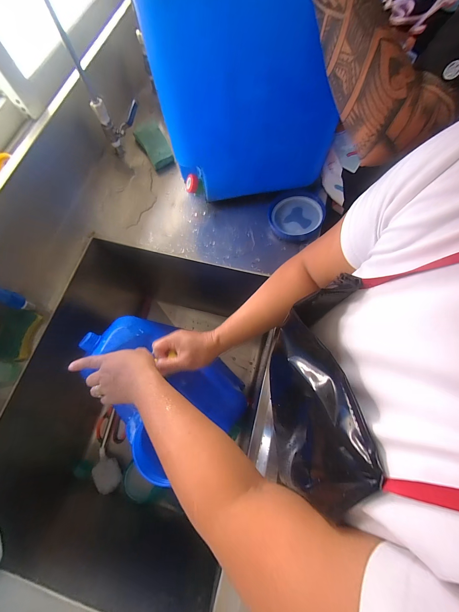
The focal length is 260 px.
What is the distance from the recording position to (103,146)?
2.162 ft

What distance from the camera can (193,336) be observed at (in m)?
0.453

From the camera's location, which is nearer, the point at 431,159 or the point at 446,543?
the point at 446,543

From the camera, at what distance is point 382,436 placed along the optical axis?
17.4 centimetres

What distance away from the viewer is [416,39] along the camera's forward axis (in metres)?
0.357

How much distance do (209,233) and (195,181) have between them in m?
0.117

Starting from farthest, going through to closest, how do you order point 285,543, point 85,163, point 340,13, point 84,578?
point 85,163, point 84,578, point 340,13, point 285,543

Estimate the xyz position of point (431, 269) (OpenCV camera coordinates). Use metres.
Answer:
(0.143, -0.026, 0.181)

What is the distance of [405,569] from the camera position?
13.8 cm

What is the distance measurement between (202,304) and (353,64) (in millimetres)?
702

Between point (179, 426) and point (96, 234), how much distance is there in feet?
1.670

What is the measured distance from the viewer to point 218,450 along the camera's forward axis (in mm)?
277

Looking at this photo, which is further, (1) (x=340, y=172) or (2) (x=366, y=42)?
(1) (x=340, y=172)

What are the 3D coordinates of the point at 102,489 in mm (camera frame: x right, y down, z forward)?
(-352, 509, 709)

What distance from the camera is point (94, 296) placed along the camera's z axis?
0.952 m

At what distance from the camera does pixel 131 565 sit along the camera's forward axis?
492mm

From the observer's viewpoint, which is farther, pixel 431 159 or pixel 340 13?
pixel 340 13

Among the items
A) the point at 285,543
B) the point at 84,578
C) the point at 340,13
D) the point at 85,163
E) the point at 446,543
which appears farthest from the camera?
the point at 85,163

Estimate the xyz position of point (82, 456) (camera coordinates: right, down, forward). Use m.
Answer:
(-0.455, 0.464, 0.792)

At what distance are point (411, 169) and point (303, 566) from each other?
0.995 ft

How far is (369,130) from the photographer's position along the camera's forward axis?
324 mm

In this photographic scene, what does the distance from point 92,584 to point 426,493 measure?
562mm

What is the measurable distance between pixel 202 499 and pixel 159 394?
132mm
